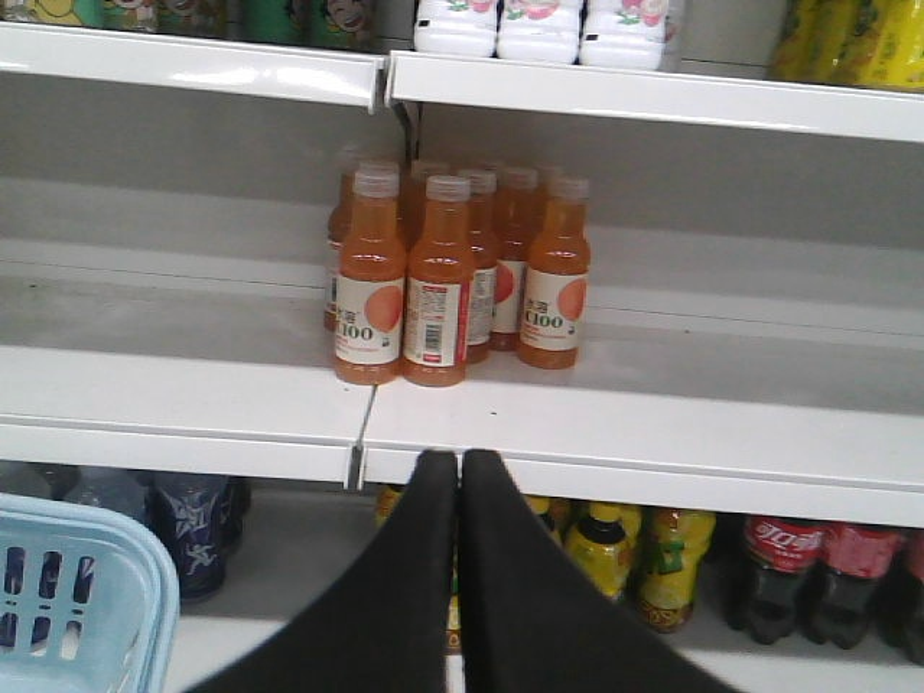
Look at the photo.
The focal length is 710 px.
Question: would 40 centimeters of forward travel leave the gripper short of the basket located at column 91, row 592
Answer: No.

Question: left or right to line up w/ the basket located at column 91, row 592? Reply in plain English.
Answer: With respect to the fingers, the basket located at column 91, row 592 is located on the left.

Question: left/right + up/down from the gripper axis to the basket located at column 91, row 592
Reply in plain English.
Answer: To center the basket located at column 91, row 592 on the tool axis, the gripper moves 18.7 centimeters left and 19.2 centimeters down.

